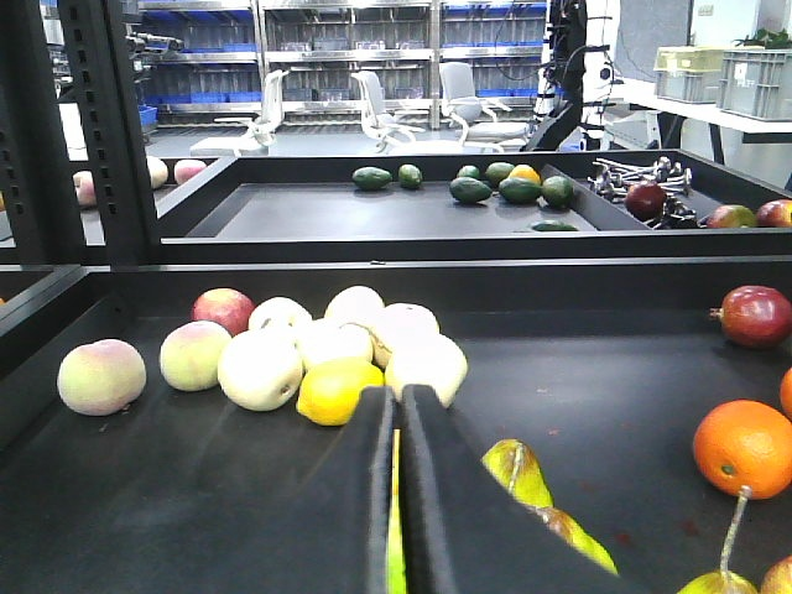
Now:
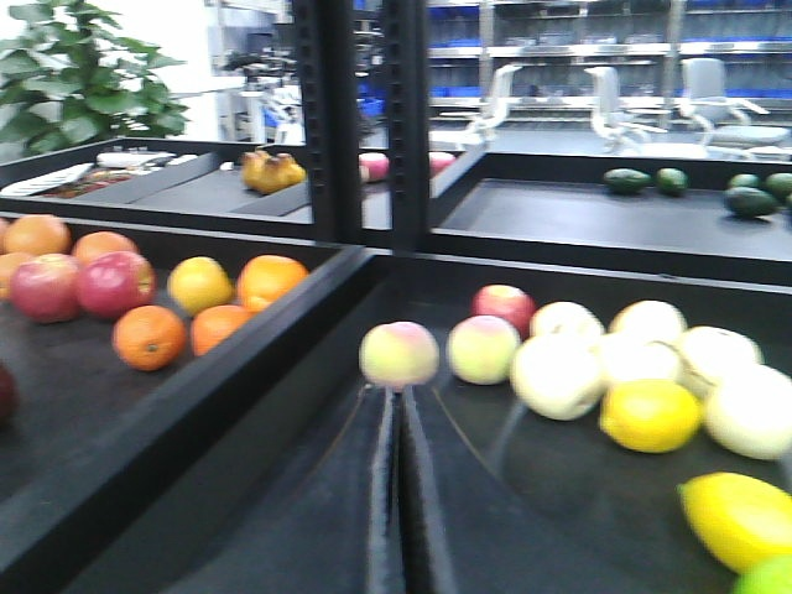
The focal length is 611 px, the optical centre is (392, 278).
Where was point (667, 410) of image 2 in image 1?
[349, 384]
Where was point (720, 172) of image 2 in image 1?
[451, 165]
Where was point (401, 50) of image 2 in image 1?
[88, 56]
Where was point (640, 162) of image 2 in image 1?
[383, 160]
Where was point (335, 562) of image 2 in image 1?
on the gripper
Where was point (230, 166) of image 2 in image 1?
out of view
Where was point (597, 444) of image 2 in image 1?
[296, 427]
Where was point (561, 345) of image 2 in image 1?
[258, 340]
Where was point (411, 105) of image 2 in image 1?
[112, 114]
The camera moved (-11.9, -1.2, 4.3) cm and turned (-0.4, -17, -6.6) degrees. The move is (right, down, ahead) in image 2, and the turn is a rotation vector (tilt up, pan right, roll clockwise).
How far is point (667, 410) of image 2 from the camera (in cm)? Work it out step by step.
Same point in image 1: (349, 384)
Lens distortion: small
With the camera's turn undone = (349, 384) rotated by (0.4, 17, 6.6) degrees = (520, 387)
Disparity in x = 520 − 667 = -147 px
Pixels from centre = 520 − 392 = 128 px
Depth = (focal length × move right − pixels from centre × move ahead) ÷ disparity = (611 × (-11.9) − 128 × 4.3) ÷ (-147) = (-7270.9 − 550.4) ÷ (-147) = -7821.3 ÷ (-147) = 53.2 cm
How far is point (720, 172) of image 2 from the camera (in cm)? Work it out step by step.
Same point in image 1: (451, 165)
Lens distortion: small
With the camera's turn undone = (451, 165) rotated by (0.4, 17, 6.6) degrees = (660, 170)
Disparity in x = 660 − 720 = -60 px
Pixels from centre = 660 − 392 = 268 px
Depth = (focal length × move right − pixels from centre × move ahead) ÷ disparity = (611 × (-11.9) − 268 × 4.3) ÷ (-60) = (-7270.9 − 1152.4) ÷ (-60) = -8423.3 ÷ (-60) = 140.4 cm
